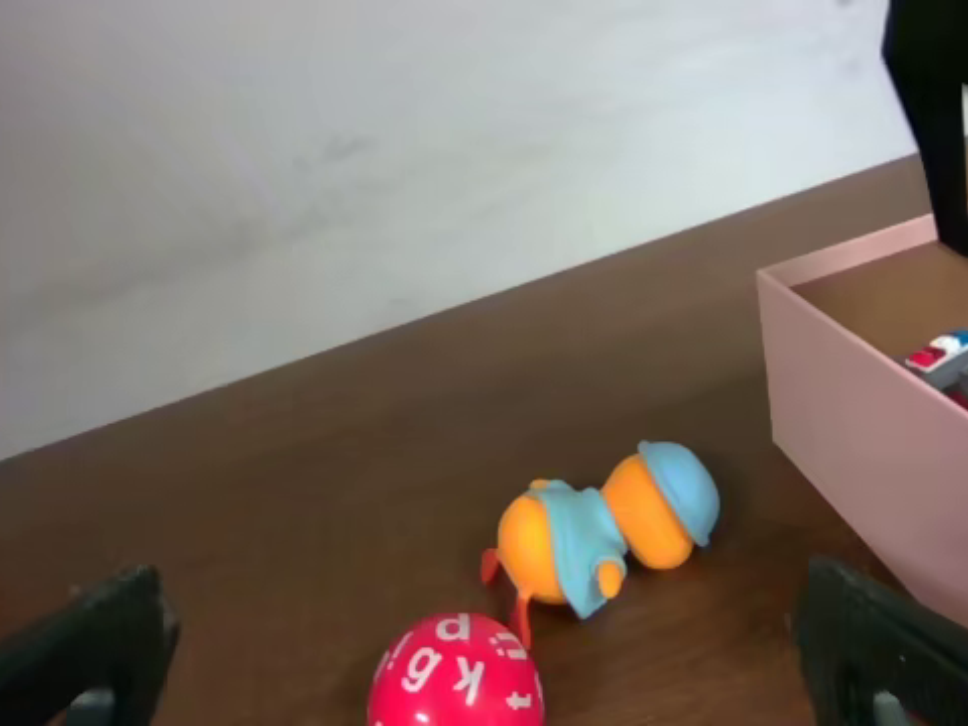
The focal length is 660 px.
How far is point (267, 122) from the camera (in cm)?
53.9
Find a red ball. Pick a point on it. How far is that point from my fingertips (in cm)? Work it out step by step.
Where the fingertips would meet: pixel (482, 596), depth ≈ 9.5 cm
Red ball: pixel (456, 678), depth ≈ 21.2 cm
Forward = object depth - fingertip depth = 21.2 - 9.5 = 11.7 cm
Right of the fingertips ≈ -1.0 cm
Down from the fingertips ≈ 6.8 cm
Straight-line distance = √(forward² + right² + down²) = √(11.7² + (-1.0)² + 6.8²) = 13.6 cm
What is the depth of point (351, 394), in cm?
53.8
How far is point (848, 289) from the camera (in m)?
0.302
